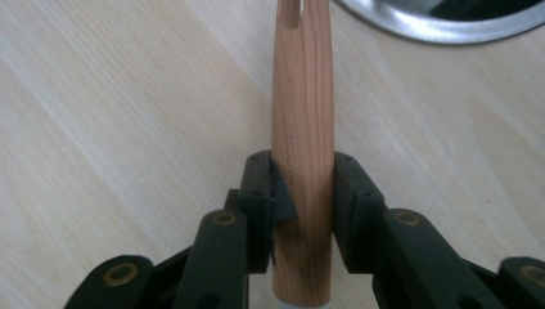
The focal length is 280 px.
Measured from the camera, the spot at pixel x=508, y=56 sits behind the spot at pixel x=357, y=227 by 4.7 centimetres.
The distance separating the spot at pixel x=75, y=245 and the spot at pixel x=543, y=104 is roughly 22.3 centimetres.
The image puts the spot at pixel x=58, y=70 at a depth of 13.0 centimetres.
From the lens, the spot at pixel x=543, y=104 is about 12.2 centimetres away.
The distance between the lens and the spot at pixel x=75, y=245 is 13.3 centimetres.
